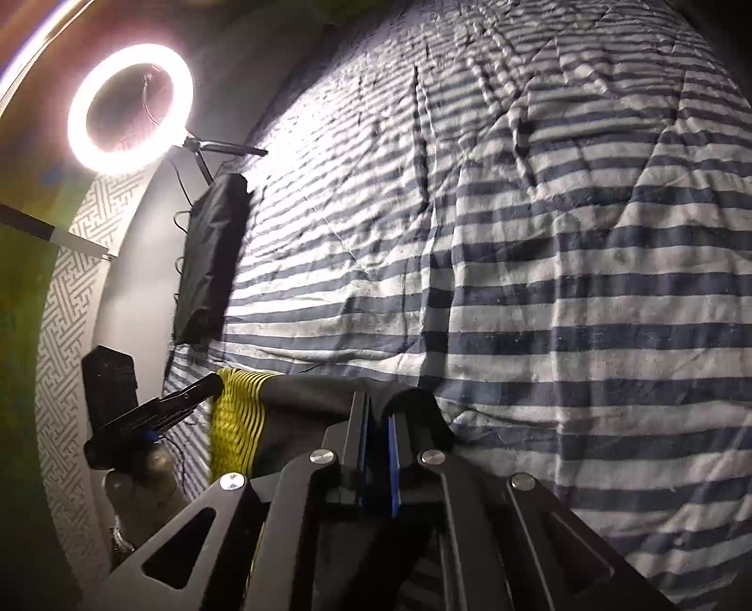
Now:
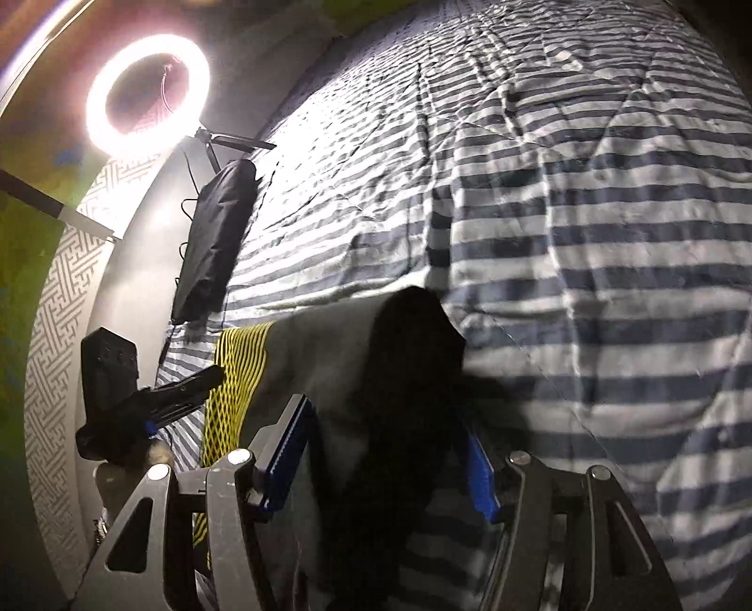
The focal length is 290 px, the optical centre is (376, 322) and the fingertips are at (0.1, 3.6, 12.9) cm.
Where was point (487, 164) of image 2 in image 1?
[493, 228]
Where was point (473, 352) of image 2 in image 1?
[462, 447]
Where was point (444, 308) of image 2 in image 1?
[438, 401]
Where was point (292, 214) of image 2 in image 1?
[284, 245]
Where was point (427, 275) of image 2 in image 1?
[423, 363]
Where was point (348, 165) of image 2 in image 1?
[341, 195]
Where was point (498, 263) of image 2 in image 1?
[496, 362]
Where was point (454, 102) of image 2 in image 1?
[456, 126]
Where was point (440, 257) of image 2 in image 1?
[437, 340]
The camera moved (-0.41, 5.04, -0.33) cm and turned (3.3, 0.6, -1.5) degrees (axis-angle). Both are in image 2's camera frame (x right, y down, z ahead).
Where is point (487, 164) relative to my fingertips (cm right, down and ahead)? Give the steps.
In image 1: (493, 228)
Lens distortion: too large to triangulate
Estimated depth ≈ 13.6 cm
Right of the camera ≈ 6.2 cm
Down from the camera ≈ -8.8 cm
From the fingertips = (right, down, depth) - fingertips = (6.2, -8.8, 13.6) - (0.1, 3.6, 12.9) = (6.1, -12.4, 0.7) cm
If I closed now, would that point be between the fingertips? no
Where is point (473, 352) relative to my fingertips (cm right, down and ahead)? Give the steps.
In image 1: (462, 447)
Lens distortion: too large to triangulate
Estimated depth ≈ 11.2 cm
Right of the camera ≈ 3.9 cm
Down from the camera ≈ 1.2 cm
From the fingertips = (right, down, depth) - fingertips = (3.9, 1.2, 11.2) - (0.1, 3.6, 12.9) = (3.8, -2.4, -1.7) cm
If I closed now, would that point be between the fingertips? no
